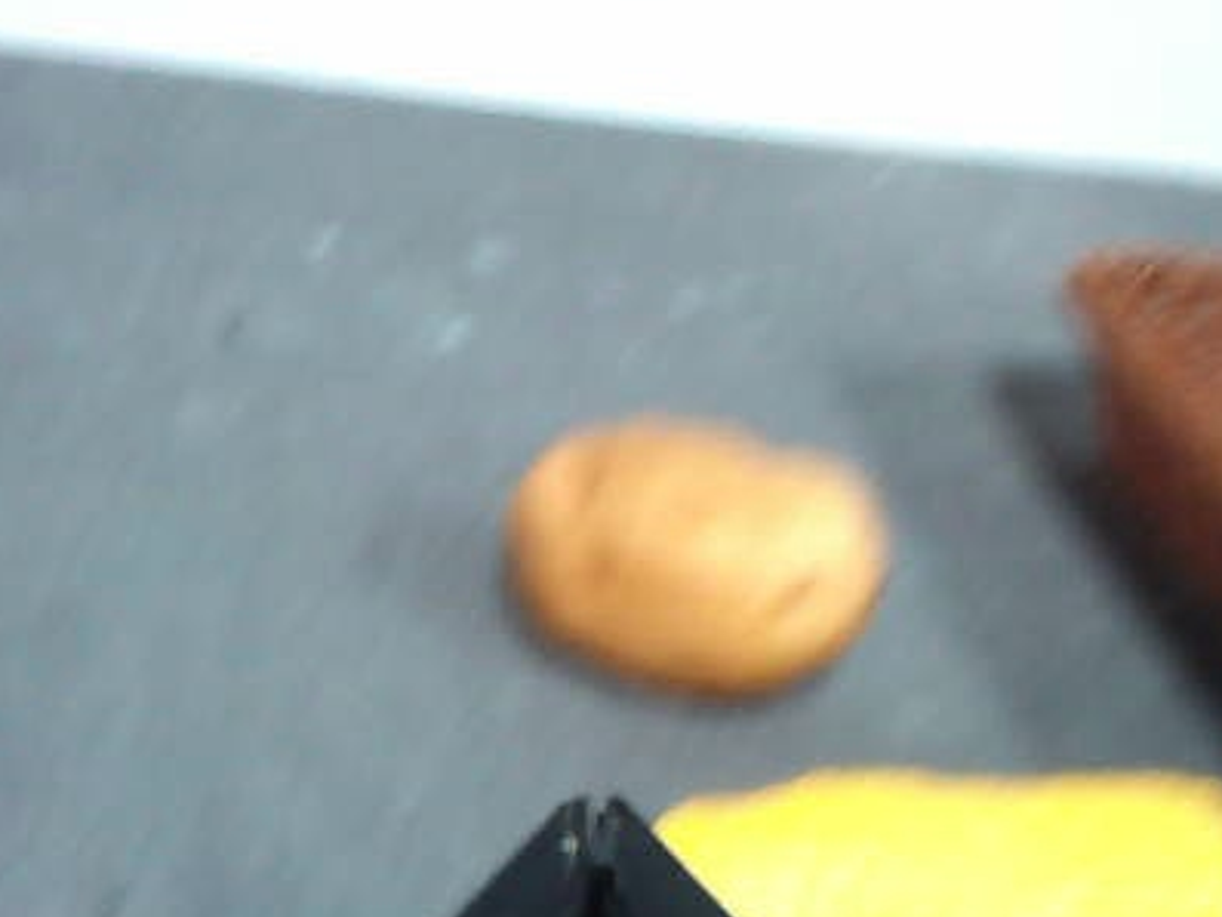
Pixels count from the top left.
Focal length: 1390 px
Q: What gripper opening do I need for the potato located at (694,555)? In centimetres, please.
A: 9.2 cm
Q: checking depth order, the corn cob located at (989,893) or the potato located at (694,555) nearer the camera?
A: The corn cob
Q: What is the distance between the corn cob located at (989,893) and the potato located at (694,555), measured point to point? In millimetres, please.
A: 101 mm
